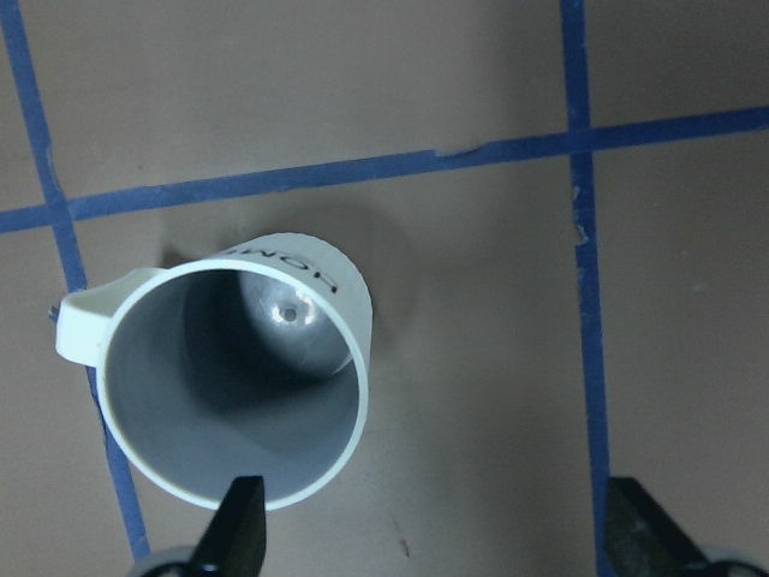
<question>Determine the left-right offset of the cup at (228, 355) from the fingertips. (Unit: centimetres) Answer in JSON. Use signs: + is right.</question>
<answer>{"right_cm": -8.8}</answer>
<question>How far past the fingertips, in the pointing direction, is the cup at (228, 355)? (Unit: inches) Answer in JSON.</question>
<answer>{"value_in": 4.1}</answer>
